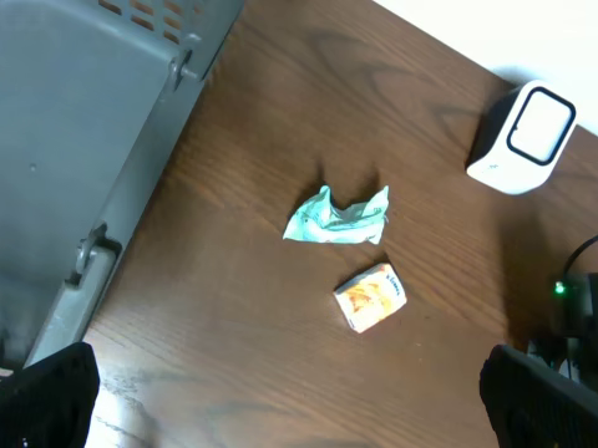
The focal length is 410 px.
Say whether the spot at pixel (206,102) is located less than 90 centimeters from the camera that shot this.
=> Yes.
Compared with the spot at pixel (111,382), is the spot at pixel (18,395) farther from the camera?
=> No.
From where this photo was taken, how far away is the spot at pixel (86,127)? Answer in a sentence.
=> I'd estimate 41.0 centimeters.
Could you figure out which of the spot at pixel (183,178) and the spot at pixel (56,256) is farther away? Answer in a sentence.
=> The spot at pixel (183,178) is further away.
